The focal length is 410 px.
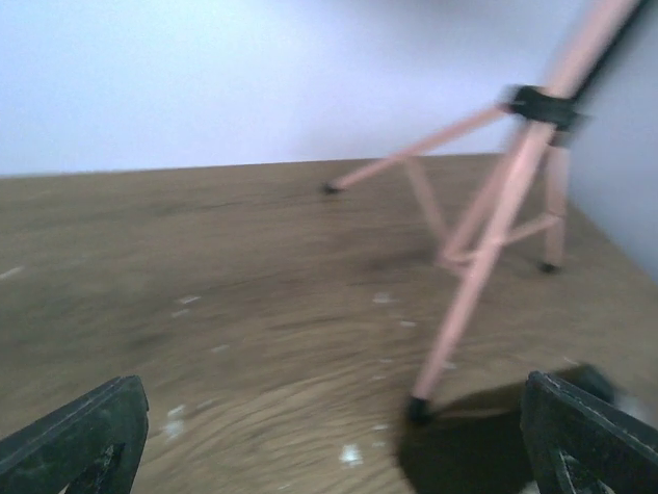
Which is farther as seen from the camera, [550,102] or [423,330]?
[423,330]

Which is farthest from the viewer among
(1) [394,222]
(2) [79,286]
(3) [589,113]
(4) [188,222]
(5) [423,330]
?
(3) [589,113]

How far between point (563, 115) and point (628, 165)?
503 millimetres

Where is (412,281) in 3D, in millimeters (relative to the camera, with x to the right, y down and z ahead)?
(112, 46, 547)

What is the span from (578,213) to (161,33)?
0.747m

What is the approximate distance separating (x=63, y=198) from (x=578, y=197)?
90.4cm

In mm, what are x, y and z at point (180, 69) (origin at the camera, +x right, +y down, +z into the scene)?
(-184, -220, 503)

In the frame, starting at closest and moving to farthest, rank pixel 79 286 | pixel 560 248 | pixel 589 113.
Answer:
pixel 79 286 < pixel 560 248 < pixel 589 113

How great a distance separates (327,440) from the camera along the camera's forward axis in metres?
0.382

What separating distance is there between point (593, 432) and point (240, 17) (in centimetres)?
53.6

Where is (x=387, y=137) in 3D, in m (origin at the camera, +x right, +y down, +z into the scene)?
(0.102, -0.192, 0.717)

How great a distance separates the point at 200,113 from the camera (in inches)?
21.90

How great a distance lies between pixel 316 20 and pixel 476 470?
1.798 ft

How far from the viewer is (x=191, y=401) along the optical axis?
1.242 ft

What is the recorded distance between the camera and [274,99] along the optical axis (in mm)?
582

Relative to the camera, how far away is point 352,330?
0.473 m

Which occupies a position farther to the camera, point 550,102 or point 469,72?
point 469,72

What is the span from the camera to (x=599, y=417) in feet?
0.224

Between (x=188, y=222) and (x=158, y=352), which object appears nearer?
(x=158, y=352)

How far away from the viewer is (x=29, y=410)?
1.128ft

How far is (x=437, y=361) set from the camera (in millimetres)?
398

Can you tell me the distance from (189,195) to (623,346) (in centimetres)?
63.3

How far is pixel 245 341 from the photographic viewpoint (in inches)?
17.04
